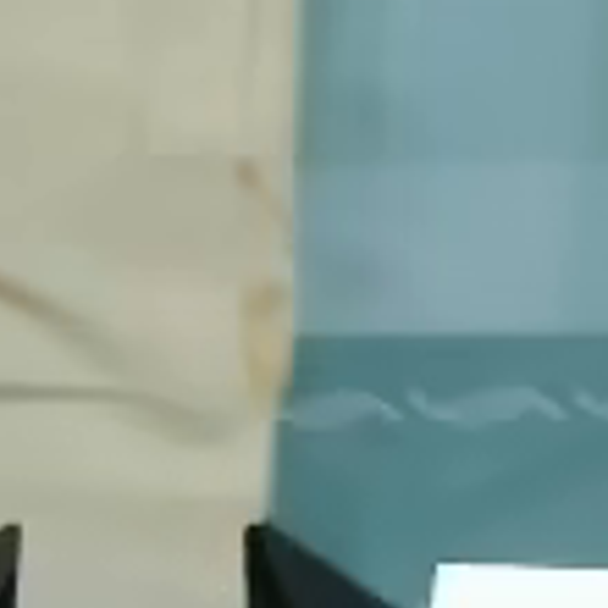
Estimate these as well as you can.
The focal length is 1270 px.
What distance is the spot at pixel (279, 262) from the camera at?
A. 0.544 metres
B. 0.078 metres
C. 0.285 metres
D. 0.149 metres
C
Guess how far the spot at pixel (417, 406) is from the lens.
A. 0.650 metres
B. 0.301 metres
B
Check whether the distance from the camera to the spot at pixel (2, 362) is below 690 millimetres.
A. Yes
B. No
A
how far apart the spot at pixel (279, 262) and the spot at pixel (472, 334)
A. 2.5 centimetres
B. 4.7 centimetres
B
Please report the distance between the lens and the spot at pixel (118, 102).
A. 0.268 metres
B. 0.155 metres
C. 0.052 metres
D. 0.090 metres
A
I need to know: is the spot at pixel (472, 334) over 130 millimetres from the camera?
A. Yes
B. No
A
